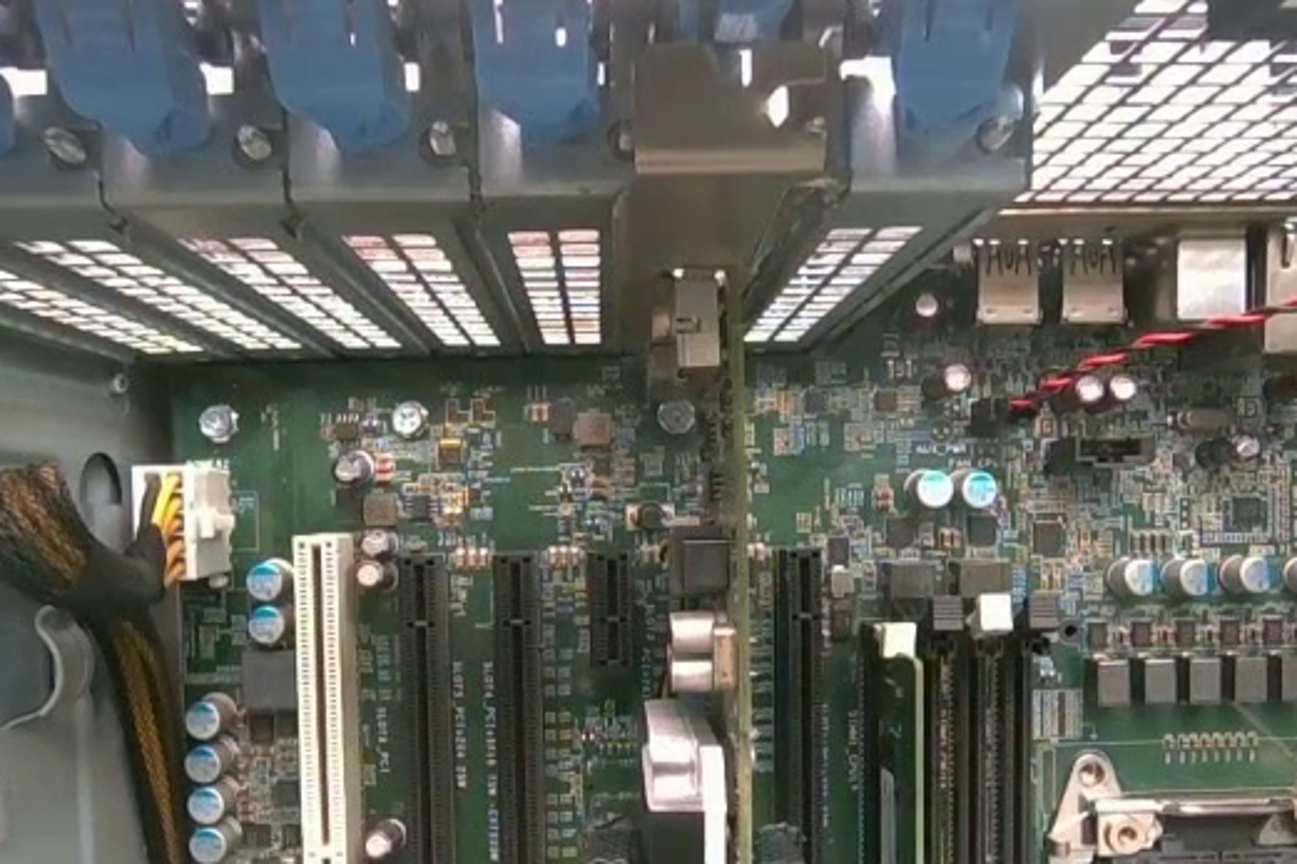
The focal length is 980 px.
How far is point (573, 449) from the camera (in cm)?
21.7
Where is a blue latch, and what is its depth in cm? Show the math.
Pixel: (339, 38)
Edges: (270, 60), (386, 33)
Apparent size = √((386 - 270)² + (60 - 33)²) = 119 px
True size ≈ 1.1 cm
Distance = focal length × true size / apparent size = 980 × 1.1 / 119 = 9.1 cm
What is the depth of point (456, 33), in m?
0.102
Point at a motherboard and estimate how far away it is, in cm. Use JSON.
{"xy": [464, 459], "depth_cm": 21.6}
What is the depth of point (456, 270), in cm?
13.9
